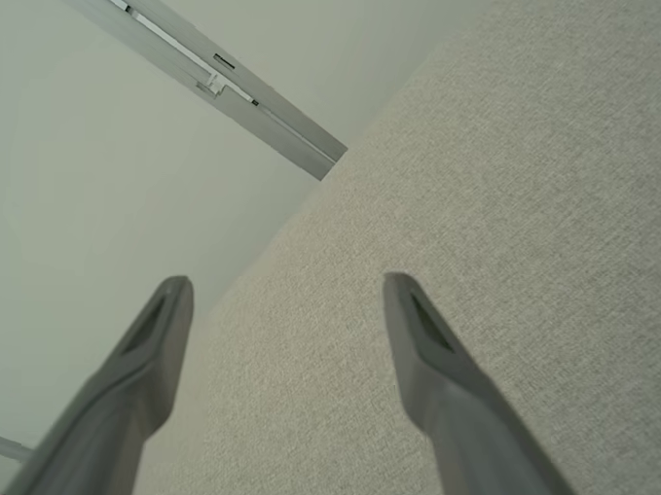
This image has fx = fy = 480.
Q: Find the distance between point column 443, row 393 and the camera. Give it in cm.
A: 8.3
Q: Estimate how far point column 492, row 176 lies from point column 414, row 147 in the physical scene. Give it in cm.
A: 8.9
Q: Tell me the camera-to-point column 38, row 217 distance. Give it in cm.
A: 71.8
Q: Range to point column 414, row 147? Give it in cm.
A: 35.2
